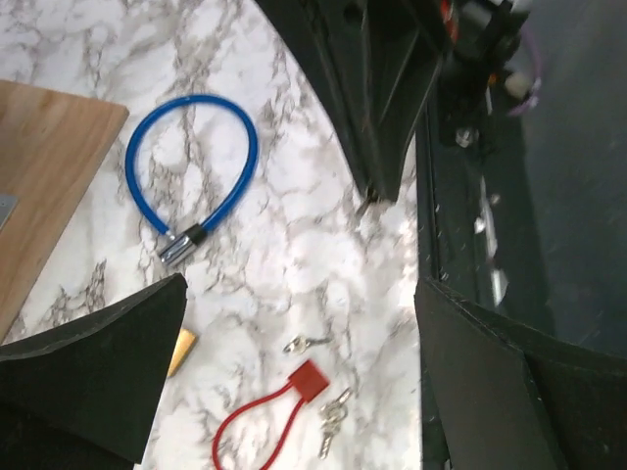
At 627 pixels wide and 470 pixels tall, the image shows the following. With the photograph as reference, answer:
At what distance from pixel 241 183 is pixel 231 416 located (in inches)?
10.64

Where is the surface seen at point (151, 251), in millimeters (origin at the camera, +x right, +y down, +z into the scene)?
(-201, 14, 466)

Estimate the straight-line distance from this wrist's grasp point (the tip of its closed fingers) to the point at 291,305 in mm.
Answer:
296

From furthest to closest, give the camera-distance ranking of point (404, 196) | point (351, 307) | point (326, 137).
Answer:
point (326, 137), point (404, 196), point (351, 307)

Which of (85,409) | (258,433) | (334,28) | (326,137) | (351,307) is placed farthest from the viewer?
(326,137)

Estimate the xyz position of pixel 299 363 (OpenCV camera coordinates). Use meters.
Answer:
(-0.018, 0.134, 0.415)

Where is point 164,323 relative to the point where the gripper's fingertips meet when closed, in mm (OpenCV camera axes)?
(-45, 10, -19)

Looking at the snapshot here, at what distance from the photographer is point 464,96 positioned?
1.731 feet

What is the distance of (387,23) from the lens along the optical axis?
0.554ft

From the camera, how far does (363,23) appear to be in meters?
0.147

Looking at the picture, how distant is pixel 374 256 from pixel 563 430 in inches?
15.73

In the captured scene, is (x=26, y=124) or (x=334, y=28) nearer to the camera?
(x=334, y=28)

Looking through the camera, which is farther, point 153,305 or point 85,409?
point 153,305

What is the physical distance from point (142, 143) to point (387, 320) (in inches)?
15.80

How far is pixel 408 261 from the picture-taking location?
45.7 cm

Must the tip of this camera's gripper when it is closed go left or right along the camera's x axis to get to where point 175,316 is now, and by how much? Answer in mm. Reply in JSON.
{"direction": "left", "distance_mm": 45}

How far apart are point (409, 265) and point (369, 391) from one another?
0.489ft

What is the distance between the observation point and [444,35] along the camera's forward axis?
0.595 feet

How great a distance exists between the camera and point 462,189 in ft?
1.616

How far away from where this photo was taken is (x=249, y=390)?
40.5 cm

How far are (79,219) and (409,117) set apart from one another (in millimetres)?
457

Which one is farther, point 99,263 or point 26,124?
point 26,124

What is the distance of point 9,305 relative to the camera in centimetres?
43.4

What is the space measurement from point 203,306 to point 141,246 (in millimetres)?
113

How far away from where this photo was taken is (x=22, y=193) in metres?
0.486

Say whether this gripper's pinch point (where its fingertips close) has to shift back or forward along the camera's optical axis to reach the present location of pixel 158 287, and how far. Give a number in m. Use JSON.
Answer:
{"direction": "back", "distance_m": 0.018}

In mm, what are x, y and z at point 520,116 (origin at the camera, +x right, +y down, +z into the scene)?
(287, -174, 534)
